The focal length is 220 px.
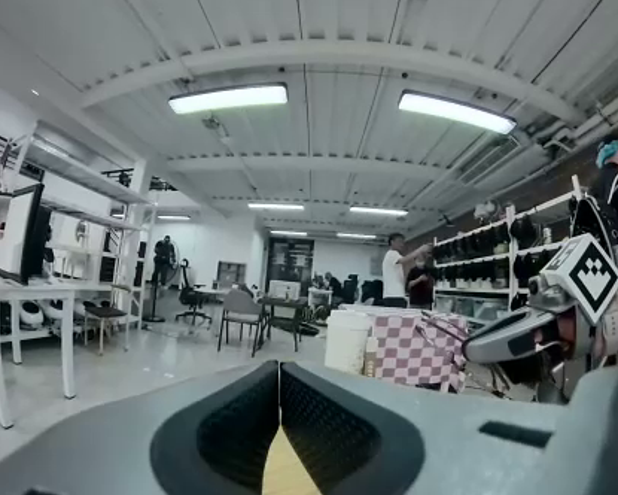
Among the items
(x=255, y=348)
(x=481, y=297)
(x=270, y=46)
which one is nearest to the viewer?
(x=270, y=46)

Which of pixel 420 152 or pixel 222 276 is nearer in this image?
pixel 420 152

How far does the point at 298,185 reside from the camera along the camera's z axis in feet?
14.822

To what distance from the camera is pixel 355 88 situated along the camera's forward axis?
2.060 meters

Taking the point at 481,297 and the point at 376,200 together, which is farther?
the point at 376,200

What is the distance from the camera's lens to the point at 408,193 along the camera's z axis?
4.480 m

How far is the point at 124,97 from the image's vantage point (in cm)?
187.0

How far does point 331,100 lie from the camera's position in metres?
2.258

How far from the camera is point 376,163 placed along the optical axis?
3.403m

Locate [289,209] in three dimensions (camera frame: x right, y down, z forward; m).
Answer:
(-0.419, -0.847, 4.934)

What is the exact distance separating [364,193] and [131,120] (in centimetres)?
432.4

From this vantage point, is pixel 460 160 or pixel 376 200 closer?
pixel 460 160

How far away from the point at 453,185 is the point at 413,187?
747 millimetres

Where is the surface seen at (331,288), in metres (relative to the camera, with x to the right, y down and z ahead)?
(0.505, 0.907, 4.964)

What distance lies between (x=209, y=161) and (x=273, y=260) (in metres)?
2.498

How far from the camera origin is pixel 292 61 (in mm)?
1564

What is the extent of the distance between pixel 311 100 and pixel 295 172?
68.52 inches

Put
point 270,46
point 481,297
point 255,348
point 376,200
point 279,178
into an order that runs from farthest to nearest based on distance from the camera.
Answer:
point 376,200 > point 279,178 > point 481,297 > point 255,348 > point 270,46

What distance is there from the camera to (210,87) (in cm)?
197.9

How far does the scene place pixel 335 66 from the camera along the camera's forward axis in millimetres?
1792

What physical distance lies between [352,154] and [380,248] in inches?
97.84

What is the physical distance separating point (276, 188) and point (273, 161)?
4.192ft

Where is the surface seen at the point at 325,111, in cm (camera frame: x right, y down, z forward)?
(22.6, -159.2, 243.1)
